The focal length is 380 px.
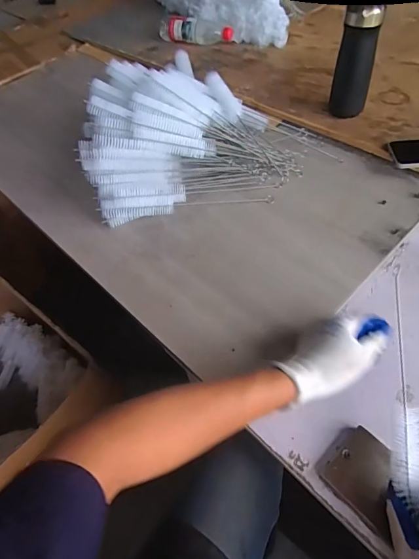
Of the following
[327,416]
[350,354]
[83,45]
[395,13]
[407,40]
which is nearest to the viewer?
[350,354]

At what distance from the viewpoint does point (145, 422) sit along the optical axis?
34.8 cm

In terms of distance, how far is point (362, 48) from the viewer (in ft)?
2.396

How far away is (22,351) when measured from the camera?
3.995 ft

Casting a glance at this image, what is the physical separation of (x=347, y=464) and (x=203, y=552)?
0.639 ft

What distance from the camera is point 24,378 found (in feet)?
3.974

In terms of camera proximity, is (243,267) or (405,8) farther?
(405,8)

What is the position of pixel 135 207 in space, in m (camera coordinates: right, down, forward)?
(-0.137, -0.133, 0.709)

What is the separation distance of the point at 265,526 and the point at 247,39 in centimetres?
118.2

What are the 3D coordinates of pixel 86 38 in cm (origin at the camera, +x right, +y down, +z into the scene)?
(-40.9, -80.0, 127.1)

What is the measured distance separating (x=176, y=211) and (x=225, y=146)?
165 millimetres

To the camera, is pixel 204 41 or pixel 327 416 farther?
pixel 204 41

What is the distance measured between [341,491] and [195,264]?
0.381 m

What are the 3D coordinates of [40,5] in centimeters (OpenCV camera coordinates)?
(-72.1, -117.1, 163.7)

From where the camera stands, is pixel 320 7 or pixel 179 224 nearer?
pixel 179 224

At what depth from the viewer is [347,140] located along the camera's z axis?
790 mm

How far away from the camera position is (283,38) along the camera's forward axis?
1071 mm

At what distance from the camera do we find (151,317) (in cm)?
58.2

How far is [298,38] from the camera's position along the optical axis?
1103 millimetres

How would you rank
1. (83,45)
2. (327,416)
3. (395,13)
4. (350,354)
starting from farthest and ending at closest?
(83,45) → (395,13) → (327,416) → (350,354)

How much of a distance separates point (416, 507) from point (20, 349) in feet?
3.830

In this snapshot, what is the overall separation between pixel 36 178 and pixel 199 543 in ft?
2.381

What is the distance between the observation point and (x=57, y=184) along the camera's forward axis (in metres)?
0.793
